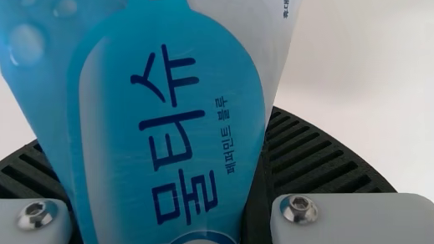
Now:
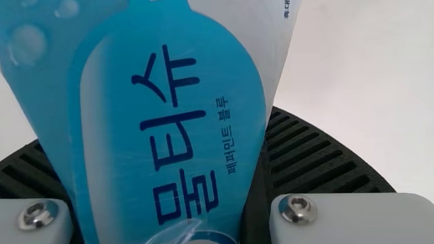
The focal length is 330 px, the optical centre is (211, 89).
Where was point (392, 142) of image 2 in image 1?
out of view
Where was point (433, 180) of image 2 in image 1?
out of view
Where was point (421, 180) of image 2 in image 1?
out of view
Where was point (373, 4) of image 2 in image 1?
out of view
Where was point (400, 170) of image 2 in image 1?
out of view
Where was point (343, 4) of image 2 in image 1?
out of view
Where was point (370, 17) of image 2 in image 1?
out of view
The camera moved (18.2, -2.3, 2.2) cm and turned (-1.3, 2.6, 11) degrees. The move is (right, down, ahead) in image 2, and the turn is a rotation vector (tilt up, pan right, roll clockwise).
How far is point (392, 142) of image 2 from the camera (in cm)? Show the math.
Match in image 1: out of view, so can't triangulate
Depth ≈ 19.7 cm
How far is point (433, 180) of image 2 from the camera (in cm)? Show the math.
Match in image 1: out of view, so can't triangulate
Depth ≈ 20.8 cm
